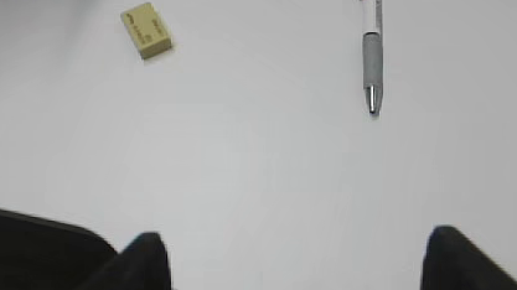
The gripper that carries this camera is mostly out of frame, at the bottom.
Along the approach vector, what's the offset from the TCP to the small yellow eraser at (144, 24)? 289 mm.
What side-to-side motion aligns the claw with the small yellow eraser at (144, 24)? Left by 93 mm.
